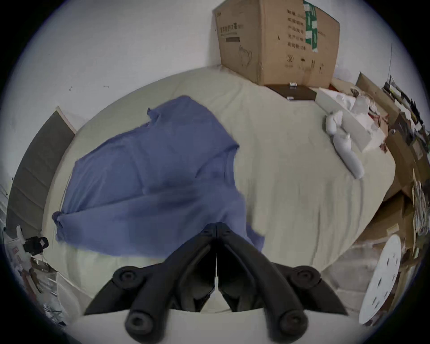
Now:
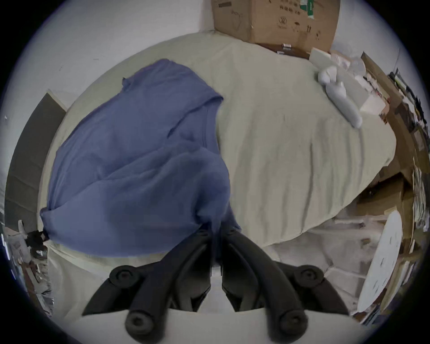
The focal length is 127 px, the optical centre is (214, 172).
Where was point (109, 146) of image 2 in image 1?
[140, 211]
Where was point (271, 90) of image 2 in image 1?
[288, 154]
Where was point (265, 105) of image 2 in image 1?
[284, 174]
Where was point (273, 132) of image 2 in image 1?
[290, 204]
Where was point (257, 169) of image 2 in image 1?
[278, 239]
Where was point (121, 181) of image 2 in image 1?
[163, 250]
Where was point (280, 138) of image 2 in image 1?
[296, 209]
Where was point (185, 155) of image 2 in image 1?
hidden
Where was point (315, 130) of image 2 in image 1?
[323, 193]
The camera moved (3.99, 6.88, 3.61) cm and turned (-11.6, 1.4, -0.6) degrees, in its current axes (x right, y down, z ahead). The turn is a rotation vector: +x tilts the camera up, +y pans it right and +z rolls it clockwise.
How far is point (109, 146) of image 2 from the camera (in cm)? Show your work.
In image 1: (140, 211)
Lens distortion: too large to triangulate
Depth by eye ≈ 16.1 cm
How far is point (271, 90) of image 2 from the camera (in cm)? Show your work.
In image 1: (288, 154)
Lens distortion: too large to triangulate
Depth by eye ≈ 18.5 cm
